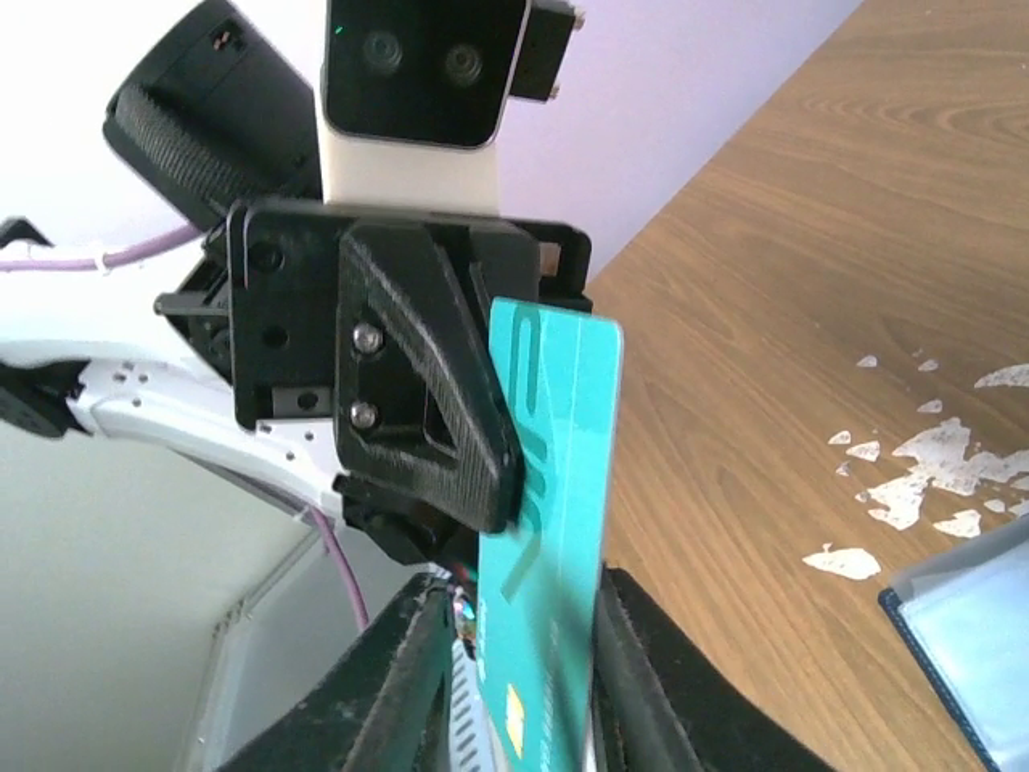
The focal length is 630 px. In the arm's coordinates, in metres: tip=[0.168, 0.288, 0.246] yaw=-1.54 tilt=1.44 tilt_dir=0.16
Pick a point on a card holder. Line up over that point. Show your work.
Card holder: pixel (965, 636)
Where the gripper would land: below the image
Offset right in the image ~ 0.031 m
Offset up in the image ~ 0.079 m
Image right, in the arm's axes = (cos(yaw), sin(yaw)) = (cos(-1.54), sin(-1.54)) = (0.031, -1.000)
Image up, in the arm's axes = (-sin(yaw), cos(yaw)) = (1.000, 0.031)
Move = offset right * image right + offset up * image up = 0.031 * (0.031, -1.000) + 0.079 * (1.000, 0.031) = (0.080, -0.029) m
Target = tip + move = (0.168, 0.288) + (0.080, -0.029) = (0.248, 0.259) m
Length of the move = sqrt(0.080**2 + (-0.029)**2) = 0.085 m
Lined up to begin with (within 0.02 m)? 0.085 >= 0.02, so no
